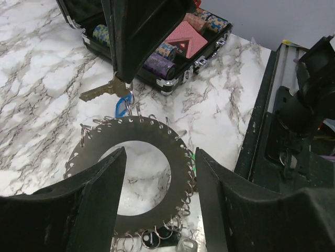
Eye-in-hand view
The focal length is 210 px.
Q1. The distance from the gripper fingertips to the key at (97, 94) is what in m?
A1. 0.073 meters

Q2. How far to the side of the end effector does the black rail at (256, 126) lie in m?
A2. Right: 0.166 meters

Q3. What is the Euclidean distance from the gripper fingertips to the red card pack at (188, 39) in m?
A3. 0.367 meters

Q4. Measured only along the gripper's pointing direction, how far away from the fingertips is the black rail at (256, 126) in m?
A4. 0.162 meters

